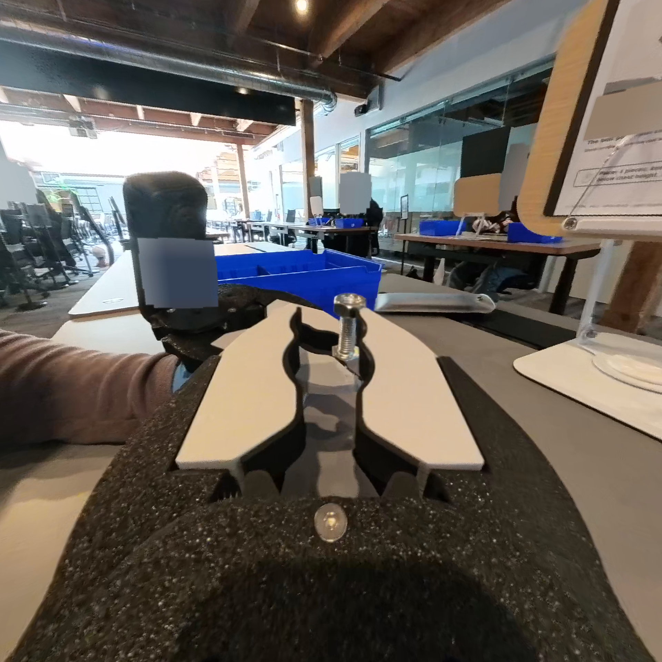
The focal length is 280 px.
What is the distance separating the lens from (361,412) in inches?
2.90

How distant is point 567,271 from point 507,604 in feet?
6.92

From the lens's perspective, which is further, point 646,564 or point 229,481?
point 646,564

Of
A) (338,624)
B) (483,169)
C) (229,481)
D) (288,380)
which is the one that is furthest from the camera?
(483,169)

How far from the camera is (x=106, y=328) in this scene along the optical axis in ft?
1.51

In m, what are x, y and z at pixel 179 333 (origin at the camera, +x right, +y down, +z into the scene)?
(-0.099, 0.002, 0.182)

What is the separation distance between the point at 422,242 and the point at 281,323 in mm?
2318

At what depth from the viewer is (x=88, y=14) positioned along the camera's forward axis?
3.03 m

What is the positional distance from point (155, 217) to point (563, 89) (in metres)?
0.44

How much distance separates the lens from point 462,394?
3.11 inches

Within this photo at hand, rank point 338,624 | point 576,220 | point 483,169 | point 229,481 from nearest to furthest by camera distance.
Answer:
point 338,624 → point 229,481 → point 576,220 → point 483,169

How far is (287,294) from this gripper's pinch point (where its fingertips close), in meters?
0.09

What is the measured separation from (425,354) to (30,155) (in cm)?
749.7

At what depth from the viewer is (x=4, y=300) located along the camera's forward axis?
3188 millimetres

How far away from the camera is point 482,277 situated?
172.9 centimetres

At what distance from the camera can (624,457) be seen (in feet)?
0.68

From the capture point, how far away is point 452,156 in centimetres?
417.4

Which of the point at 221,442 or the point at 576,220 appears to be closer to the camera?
the point at 221,442

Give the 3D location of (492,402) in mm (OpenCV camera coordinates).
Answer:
(44, 20, 76)

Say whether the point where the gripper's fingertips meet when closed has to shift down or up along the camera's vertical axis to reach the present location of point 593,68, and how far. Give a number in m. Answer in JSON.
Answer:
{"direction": "up", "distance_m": 0.261}

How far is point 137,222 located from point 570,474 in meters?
0.33

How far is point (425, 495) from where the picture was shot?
0.06 meters

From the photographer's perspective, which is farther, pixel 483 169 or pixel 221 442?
pixel 483 169

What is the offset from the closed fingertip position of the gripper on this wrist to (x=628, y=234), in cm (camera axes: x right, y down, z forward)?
(29.5, -8.6, 13.2)

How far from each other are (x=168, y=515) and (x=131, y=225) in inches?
6.79

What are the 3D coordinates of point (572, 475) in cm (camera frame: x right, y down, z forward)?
(17.0, 10.1, 19.5)

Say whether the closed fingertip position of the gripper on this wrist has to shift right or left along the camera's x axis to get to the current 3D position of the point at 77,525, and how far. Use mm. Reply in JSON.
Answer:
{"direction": "left", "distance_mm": 46}
